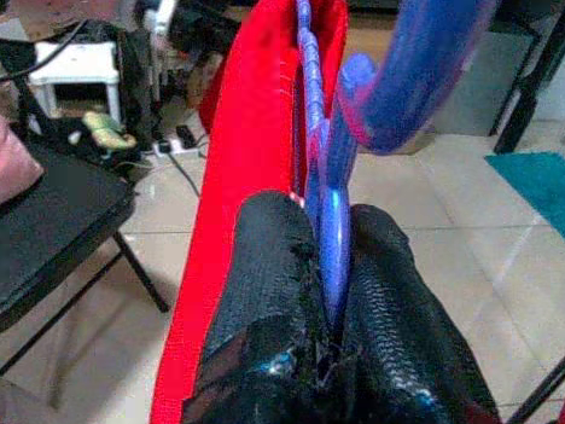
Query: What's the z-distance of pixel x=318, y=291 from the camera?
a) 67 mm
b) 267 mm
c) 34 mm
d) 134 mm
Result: a) 67 mm
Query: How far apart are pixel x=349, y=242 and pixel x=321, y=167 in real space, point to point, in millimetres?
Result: 15 mm.
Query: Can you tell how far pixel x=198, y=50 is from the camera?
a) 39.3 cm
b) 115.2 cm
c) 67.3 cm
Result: a) 39.3 cm
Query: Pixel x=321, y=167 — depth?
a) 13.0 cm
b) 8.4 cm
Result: b) 8.4 cm
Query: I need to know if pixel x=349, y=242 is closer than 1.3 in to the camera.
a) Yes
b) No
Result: b) No
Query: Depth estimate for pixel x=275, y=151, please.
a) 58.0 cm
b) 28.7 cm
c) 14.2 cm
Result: c) 14.2 cm
